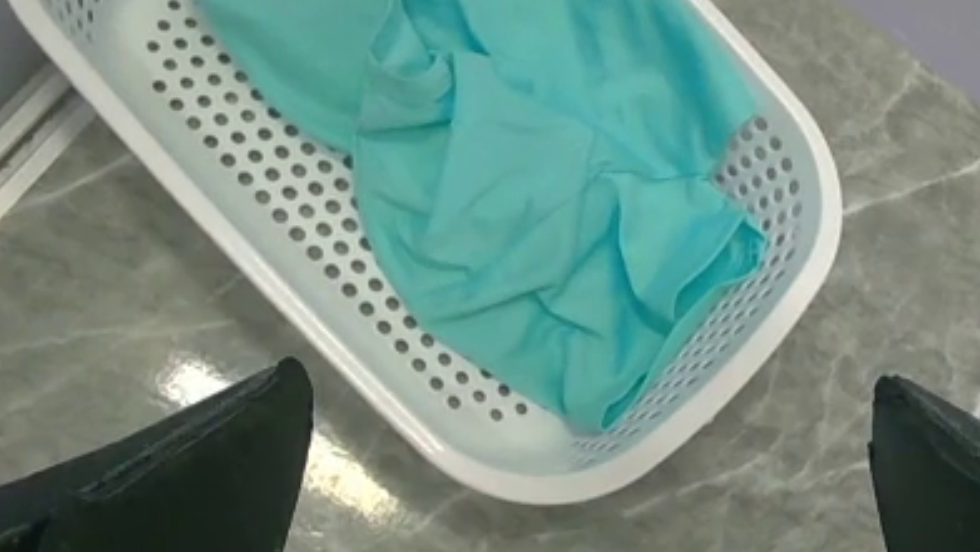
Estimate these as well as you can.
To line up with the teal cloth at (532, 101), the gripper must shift left.
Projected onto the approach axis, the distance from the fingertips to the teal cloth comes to 27.2 centimetres.
